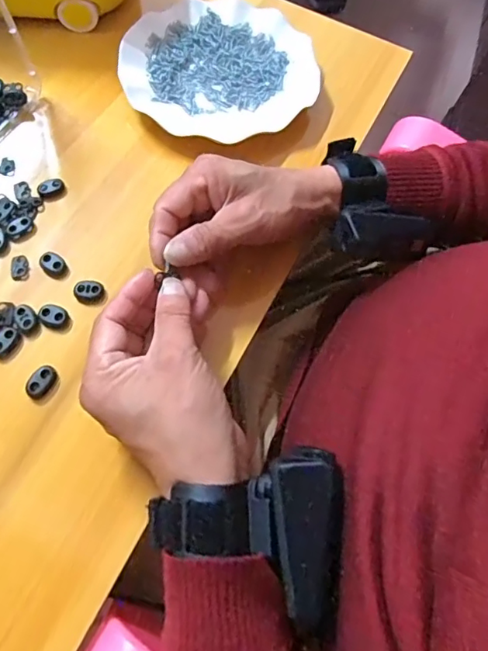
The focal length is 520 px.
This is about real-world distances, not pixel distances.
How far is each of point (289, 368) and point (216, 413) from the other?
13.8 centimetres

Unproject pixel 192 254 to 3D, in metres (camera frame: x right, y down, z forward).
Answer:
(-0.036, -0.053, 0.346)

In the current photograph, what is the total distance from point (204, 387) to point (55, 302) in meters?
0.15

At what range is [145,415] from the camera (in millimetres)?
296

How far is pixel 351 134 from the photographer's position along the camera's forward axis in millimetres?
513

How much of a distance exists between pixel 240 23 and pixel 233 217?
26.6 centimetres

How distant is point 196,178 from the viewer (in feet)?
1.11

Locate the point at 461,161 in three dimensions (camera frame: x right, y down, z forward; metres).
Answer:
(0.161, -0.127, 0.381)

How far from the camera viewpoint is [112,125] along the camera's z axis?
427mm

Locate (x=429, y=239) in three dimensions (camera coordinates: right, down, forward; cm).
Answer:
(13.0, -6.8, 37.7)

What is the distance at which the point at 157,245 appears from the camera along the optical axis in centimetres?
34.5

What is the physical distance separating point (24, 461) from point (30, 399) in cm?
3.6

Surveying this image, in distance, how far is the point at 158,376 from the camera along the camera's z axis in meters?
0.30

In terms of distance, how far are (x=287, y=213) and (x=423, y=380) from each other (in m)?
0.13

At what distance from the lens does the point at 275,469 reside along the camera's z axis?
0.965 ft

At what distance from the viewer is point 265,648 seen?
0.29m

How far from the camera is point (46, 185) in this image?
1.309 feet
